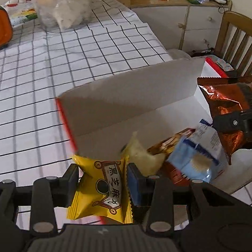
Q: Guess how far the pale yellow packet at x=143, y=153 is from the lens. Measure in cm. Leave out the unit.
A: 28.0
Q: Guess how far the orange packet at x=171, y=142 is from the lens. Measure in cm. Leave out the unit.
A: 31.3
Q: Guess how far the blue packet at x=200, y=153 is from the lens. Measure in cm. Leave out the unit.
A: 28.2
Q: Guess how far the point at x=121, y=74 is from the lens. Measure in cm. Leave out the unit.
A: 29.4
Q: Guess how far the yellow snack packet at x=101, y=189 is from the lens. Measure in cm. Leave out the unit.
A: 13.7
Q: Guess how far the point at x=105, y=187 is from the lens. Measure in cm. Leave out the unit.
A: 13.7
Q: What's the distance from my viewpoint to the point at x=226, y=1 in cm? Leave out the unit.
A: 79.8
